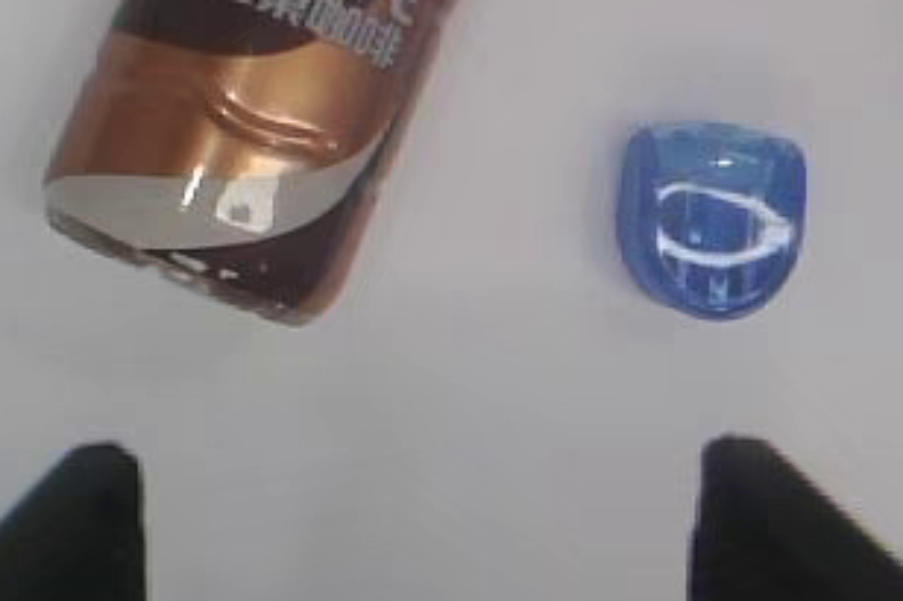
* **grip width for the blue pencil sharpener:** 4 centimeters
* **depth to the blue pencil sharpener:** 29 centimeters
